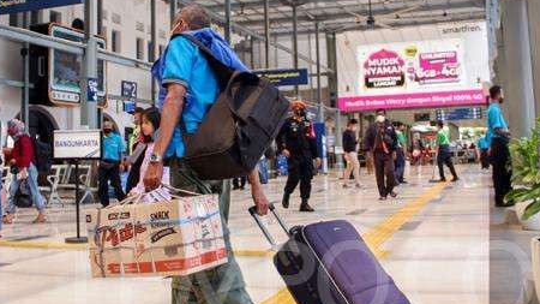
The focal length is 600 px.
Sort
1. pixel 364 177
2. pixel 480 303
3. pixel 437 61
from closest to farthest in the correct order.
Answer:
pixel 480 303 → pixel 364 177 → pixel 437 61

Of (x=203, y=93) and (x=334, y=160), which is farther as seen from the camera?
(x=334, y=160)

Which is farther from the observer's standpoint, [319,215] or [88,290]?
[319,215]

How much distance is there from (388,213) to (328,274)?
6.06 metres

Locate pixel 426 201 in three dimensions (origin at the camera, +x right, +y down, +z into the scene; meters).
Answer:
(2.51, 0.79, 9.83)

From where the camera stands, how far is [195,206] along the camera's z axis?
6.68 ft

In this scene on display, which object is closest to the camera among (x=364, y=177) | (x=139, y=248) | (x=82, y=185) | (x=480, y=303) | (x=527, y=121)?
(x=139, y=248)

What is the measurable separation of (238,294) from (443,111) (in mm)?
38708

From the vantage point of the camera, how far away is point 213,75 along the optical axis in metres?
2.40

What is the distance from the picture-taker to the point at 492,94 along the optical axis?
27.3ft

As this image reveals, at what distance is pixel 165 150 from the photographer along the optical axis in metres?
2.24

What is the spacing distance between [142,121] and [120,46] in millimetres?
14105

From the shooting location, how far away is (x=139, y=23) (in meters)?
21.6

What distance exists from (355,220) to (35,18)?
12404 millimetres

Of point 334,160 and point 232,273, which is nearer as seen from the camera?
point 232,273

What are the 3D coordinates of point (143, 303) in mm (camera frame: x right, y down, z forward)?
(-748, 891, 3508)

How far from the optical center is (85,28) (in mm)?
12557

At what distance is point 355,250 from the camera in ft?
7.79

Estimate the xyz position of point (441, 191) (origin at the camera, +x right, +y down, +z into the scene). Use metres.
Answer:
(3.34, 0.77, 11.98)

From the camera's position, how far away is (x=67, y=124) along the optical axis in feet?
57.4

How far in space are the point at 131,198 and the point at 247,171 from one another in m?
0.44

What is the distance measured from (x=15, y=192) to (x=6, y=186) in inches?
12.6

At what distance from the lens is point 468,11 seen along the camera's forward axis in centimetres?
2915
